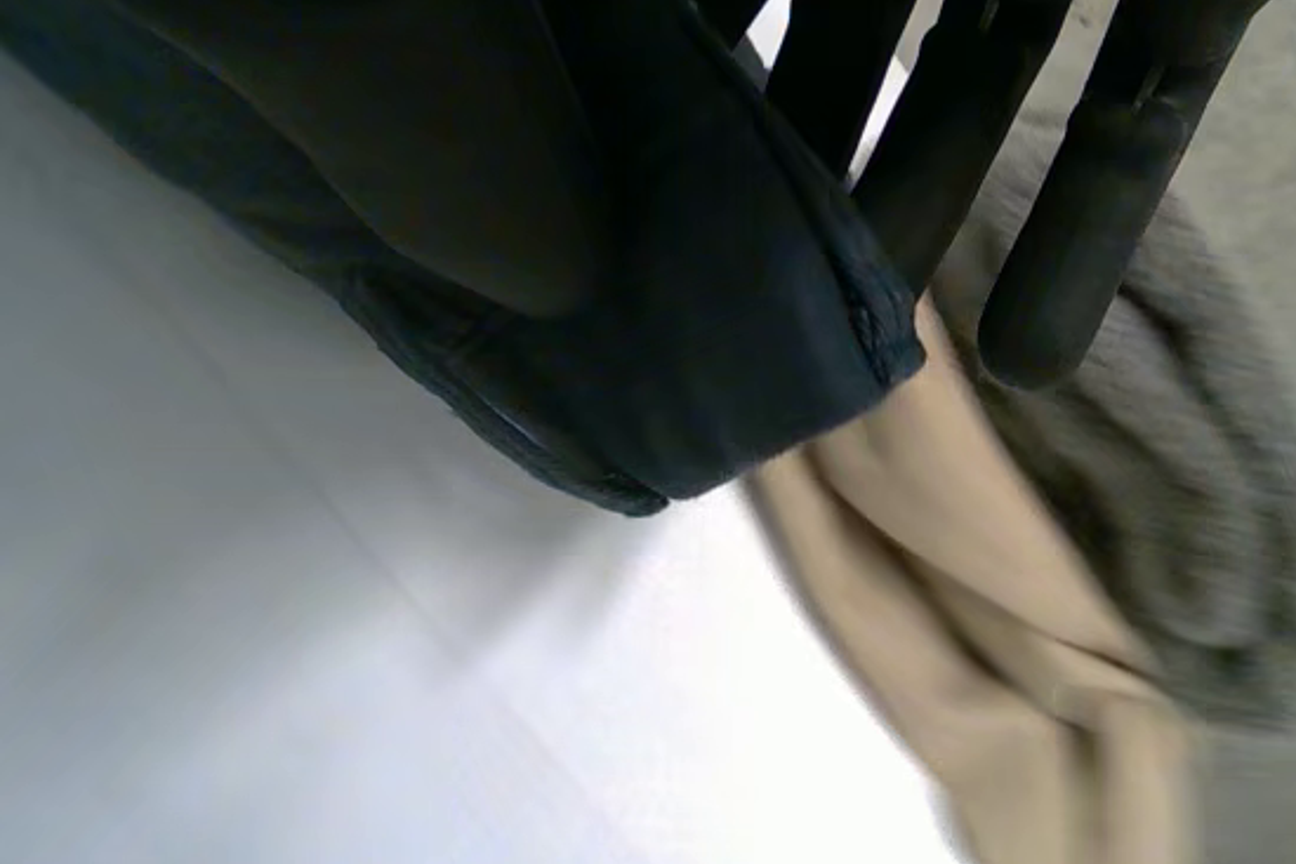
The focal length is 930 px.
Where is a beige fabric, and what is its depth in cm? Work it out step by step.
Pixel: (934, 568)
Edges: (888, 721), (1098, 590)
Size in the image = √((1098 - 888)² + (721 - 590)²) = 248 px
True size ≈ 6.8 cm
Depth = focal length · true size / size in the image = 930 · 6.8 / 248 = 25.5 cm
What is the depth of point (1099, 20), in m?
0.58
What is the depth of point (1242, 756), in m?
0.80
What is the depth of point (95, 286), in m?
0.15
